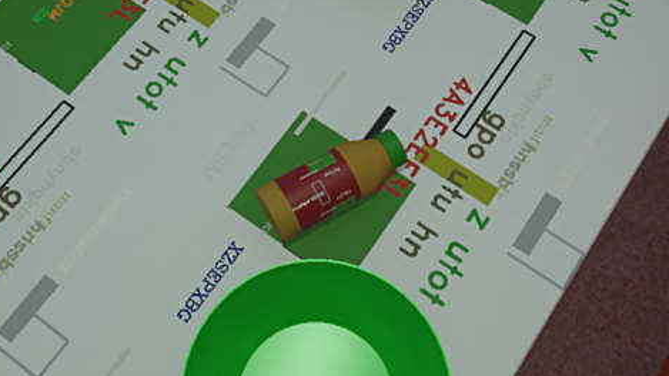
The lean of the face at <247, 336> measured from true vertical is 14 deg.
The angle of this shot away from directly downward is 19 deg.
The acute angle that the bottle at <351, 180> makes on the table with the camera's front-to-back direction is 54 deg.
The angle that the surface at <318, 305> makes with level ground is 76 deg.
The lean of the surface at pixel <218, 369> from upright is 12 deg.
